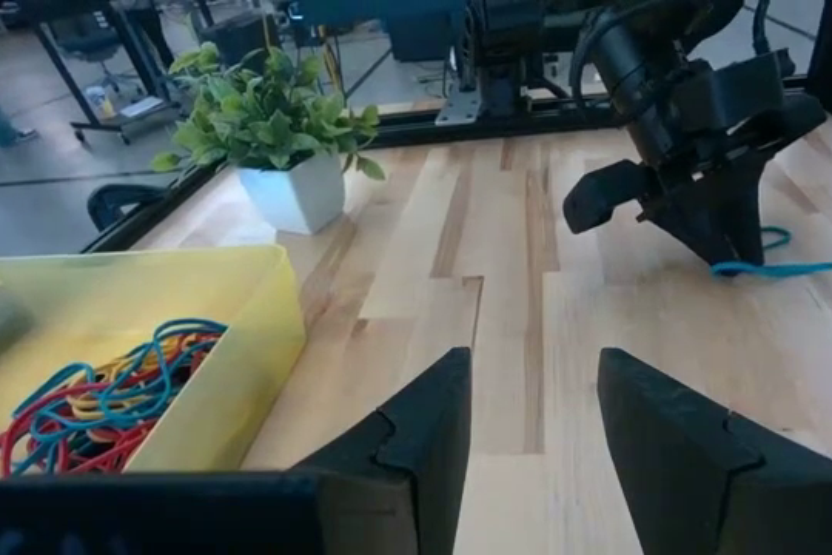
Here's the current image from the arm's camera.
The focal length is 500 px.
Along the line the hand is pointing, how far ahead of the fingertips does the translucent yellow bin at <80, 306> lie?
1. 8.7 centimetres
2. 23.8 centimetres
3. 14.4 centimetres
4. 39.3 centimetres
2
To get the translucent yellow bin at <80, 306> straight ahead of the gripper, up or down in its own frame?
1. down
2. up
1
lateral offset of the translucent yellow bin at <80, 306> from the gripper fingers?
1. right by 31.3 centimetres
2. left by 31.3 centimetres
2
